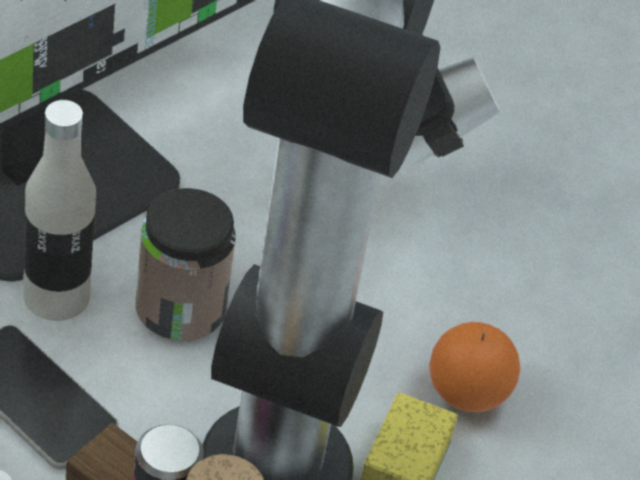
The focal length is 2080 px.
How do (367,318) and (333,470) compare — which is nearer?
(367,318)

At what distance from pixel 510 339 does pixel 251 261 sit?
0.264 metres

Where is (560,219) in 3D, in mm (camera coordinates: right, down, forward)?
(234, -20, 2024)

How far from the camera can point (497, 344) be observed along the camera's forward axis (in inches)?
71.30

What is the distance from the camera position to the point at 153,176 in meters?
1.984

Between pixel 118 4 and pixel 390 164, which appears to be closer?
pixel 390 164

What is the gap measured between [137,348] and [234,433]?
147 millimetres

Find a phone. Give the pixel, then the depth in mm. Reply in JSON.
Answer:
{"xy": [45, 401], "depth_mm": 1791}

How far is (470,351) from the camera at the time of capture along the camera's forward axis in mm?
1802

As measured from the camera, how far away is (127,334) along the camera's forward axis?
1862 mm

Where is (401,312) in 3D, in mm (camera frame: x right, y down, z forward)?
(75, 67, 1919)

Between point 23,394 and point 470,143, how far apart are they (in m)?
0.548

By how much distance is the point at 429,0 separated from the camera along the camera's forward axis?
5.479 feet

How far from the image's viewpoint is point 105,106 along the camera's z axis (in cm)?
204.0

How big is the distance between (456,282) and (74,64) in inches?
16.09

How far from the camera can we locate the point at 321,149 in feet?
4.628

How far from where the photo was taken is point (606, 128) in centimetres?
211.9

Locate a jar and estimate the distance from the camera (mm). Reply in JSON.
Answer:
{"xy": [185, 264], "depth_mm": 1786}

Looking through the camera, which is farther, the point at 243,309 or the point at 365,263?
the point at 365,263
